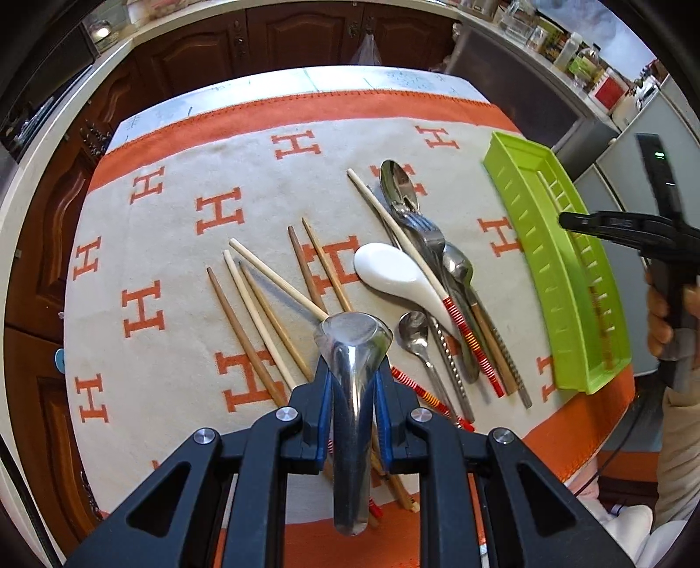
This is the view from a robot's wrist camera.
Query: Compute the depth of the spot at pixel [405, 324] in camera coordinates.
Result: 193 mm.
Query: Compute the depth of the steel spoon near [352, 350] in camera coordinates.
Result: 107 mm.
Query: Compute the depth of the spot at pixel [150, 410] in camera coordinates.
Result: 157 mm.
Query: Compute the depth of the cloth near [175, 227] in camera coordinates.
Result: 207 mm.
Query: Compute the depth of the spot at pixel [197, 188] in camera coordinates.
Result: 222 mm.
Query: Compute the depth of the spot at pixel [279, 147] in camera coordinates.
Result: 247 mm.
